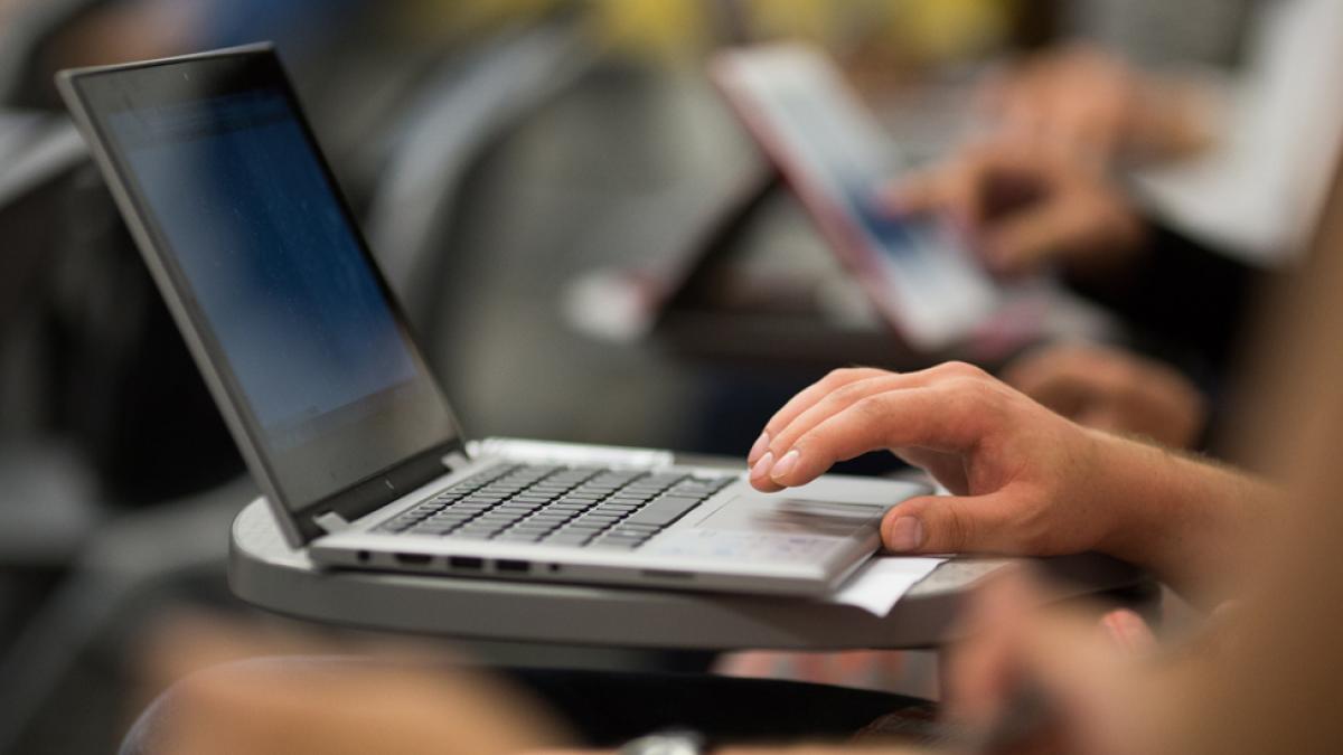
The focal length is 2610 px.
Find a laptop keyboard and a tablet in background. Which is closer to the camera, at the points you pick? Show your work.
Laptop keyboard: at (557, 506), depth ≈ 99.3 cm
Tablet in background: at (848, 188), depth ≈ 172.1 cm
Compare the depths: 99.3 < 172.1
Answer: laptop keyboard
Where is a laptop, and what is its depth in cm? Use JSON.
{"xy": [381, 387], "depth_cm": 105.9}
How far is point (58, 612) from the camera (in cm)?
190.4
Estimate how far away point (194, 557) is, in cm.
187.9
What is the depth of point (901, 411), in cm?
94.0
